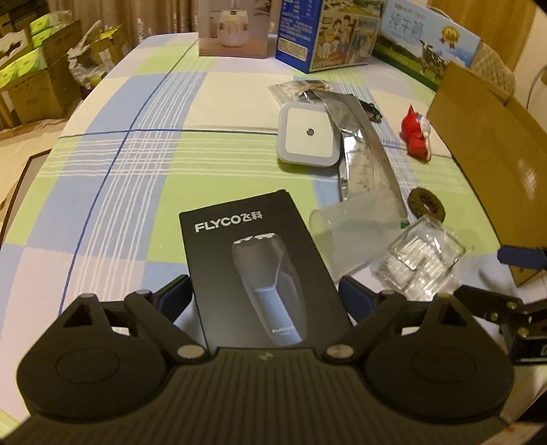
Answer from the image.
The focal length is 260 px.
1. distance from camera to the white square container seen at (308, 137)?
Looks like 0.245 m.
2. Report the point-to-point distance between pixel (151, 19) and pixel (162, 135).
approx 1.420 m
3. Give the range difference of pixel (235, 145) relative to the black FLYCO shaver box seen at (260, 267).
Roughly 0.131 m.
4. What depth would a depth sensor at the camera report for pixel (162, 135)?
Close to 0.277 m.
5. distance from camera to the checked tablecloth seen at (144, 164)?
I'd say 0.248 m.
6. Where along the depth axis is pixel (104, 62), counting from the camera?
I'd estimate 0.732 m.
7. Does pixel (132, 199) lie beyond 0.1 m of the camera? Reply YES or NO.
YES
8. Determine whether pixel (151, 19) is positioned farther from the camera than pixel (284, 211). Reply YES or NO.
YES
